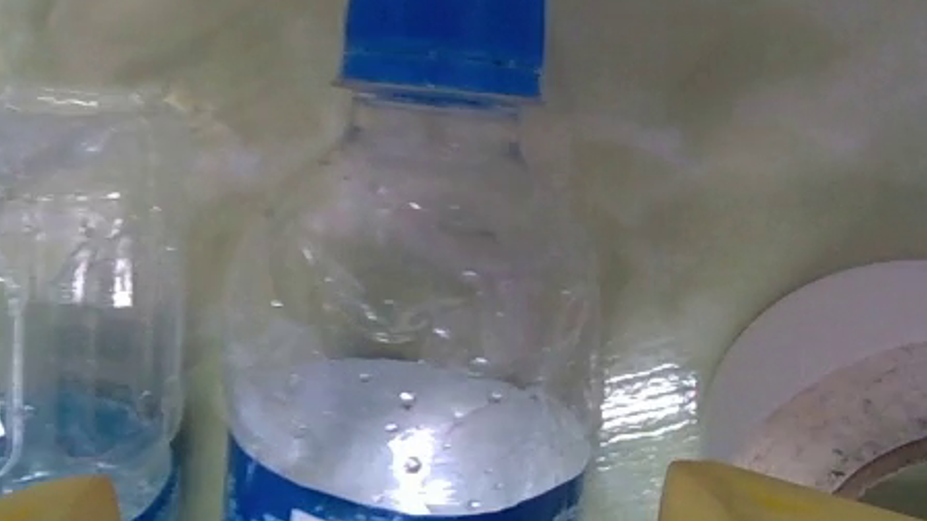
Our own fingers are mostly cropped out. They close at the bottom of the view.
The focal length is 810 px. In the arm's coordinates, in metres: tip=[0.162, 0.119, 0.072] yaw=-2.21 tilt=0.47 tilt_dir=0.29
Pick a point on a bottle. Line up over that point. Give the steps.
Bottle: pixel (410, 381)
Going straight down, the gripper lands at: (423, 460)
Gap right in the picture ~ -0.004 m
Gap up in the picture ~ 0.008 m
Picture right, in the arm's axes = (cos(yaw), sin(yaw)) = (cos(-2.21), sin(-2.21)) = (-0.597, -0.803)
Picture up, in the arm's axes = (-sin(yaw), cos(yaw)) = (0.803, -0.597)
Move = gap right * picture right + gap up * picture up = -0.004 * (-0.597, -0.803) + 0.008 * (0.803, -0.597) = (0.009, -0.002) m
Target = tip + move = (0.162, 0.119) + (0.009, -0.002) = (0.171, 0.117) m
Distance to move = sqrt(0.009**2 + (-0.002)**2) = 0.009 m
Already lined up (within 0.02 m)? 0.009 < 0.02, so yes
